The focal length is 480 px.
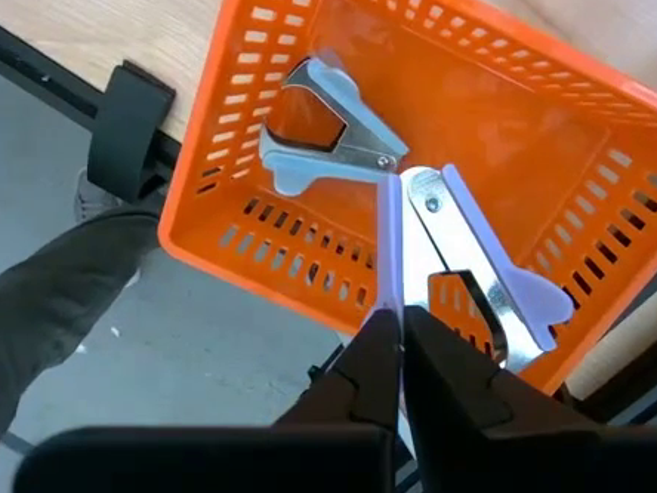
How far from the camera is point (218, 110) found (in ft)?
0.512

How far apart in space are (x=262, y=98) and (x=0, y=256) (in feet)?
4.357

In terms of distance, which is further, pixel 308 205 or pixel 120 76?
pixel 308 205

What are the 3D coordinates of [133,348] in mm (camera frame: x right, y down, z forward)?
(-503, 265, 1256)

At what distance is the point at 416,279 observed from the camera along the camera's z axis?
0.378 ft

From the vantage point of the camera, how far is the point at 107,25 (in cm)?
18.7

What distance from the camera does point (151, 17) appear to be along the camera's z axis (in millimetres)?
183

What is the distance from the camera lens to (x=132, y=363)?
128.4cm

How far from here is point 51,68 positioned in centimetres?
19.6

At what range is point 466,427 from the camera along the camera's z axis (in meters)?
0.060

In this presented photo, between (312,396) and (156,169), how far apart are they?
0.599 ft

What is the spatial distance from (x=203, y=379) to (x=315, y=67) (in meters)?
1.225

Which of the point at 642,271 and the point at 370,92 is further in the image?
the point at 370,92

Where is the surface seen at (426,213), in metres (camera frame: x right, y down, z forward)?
(0.024, -0.008, 0.117)

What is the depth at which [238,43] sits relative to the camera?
14.6 cm

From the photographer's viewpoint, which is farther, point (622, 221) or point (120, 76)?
point (120, 76)

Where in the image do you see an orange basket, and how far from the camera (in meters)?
(614, 153), 0.176 meters

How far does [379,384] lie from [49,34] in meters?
0.201
